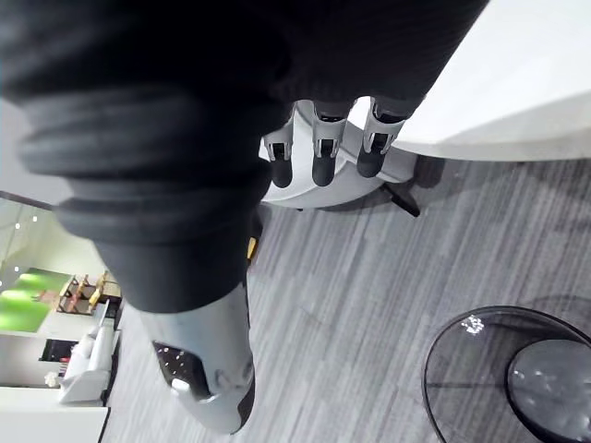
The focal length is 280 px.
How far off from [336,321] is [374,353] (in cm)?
18.1

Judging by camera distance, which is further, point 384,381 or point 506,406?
point 384,381

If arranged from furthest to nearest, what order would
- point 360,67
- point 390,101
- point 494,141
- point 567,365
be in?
point 567,365, point 494,141, point 390,101, point 360,67

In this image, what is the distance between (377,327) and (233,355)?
850 mm

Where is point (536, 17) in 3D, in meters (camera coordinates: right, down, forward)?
(0.129, -0.110, 0.140)

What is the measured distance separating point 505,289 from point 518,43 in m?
0.614

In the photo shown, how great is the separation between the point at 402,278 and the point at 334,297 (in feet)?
0.915

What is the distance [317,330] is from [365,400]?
289mm

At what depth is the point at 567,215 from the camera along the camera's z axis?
542 mm

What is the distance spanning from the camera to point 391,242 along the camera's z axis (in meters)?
0.860

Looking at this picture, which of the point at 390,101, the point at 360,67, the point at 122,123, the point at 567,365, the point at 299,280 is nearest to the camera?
the point at 122,123

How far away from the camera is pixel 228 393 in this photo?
0.212 ft

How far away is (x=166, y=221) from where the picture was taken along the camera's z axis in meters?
0.045

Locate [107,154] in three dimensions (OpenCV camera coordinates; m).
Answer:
(-0.025, -0.011, 0.040)

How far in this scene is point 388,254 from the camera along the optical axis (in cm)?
86.2

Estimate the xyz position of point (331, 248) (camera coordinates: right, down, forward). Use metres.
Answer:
(0.176, 0.070, 1.087)

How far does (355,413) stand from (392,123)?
2.978 ft

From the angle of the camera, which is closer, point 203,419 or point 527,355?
point 203,419

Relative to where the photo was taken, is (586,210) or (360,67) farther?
(586,210)

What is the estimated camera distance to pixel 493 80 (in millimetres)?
151

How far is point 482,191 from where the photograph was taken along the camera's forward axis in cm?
68.0

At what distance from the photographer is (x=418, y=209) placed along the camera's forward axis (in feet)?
2.669

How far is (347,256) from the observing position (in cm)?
100.5
